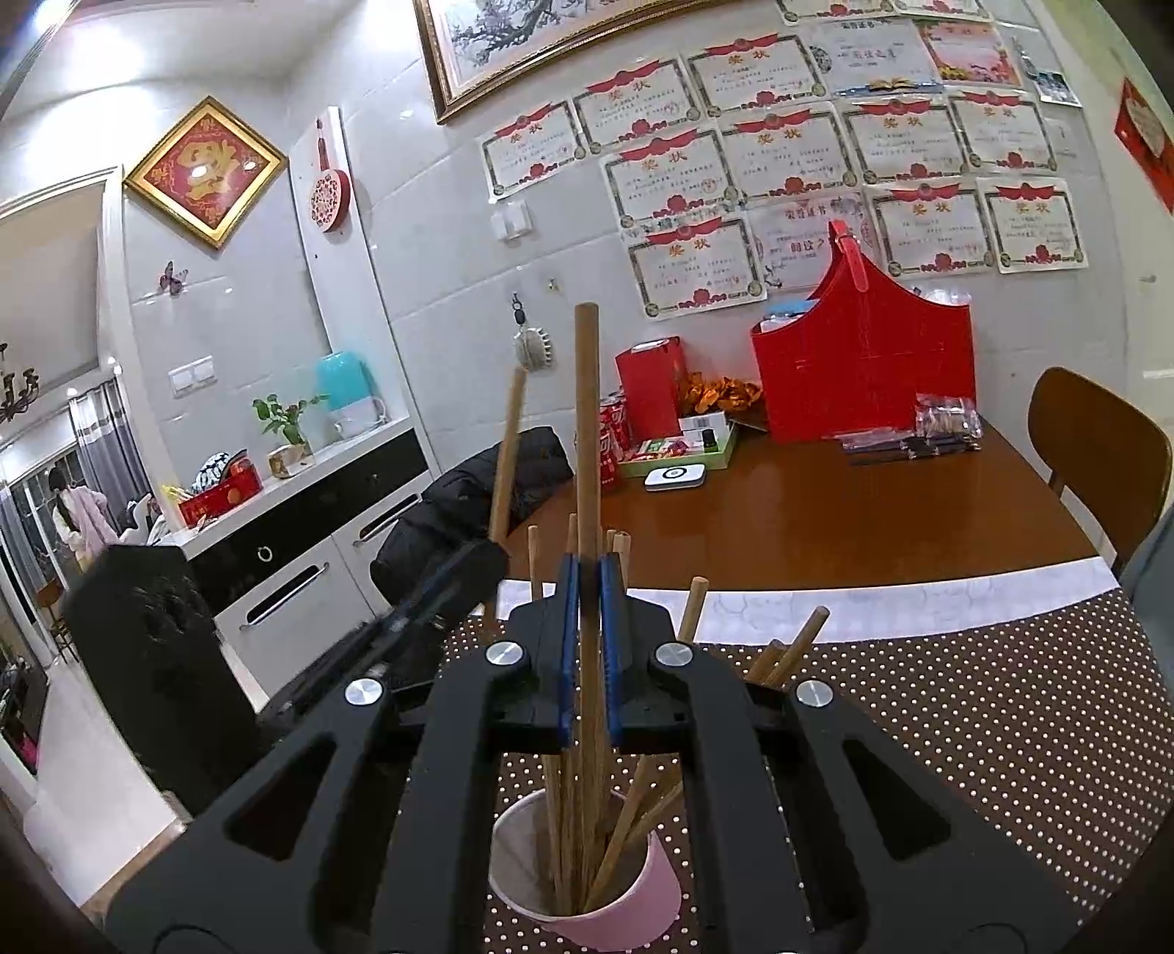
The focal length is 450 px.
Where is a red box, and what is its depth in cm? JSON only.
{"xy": [654, 372], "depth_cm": 88.5}
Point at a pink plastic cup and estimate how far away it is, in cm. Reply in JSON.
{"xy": [527, 823], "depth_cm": 16.7}
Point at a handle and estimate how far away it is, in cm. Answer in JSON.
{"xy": [323, 568], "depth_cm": 106.6}
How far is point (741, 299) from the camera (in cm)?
88.0
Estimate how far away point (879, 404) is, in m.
0.65
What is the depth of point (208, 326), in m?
1.02
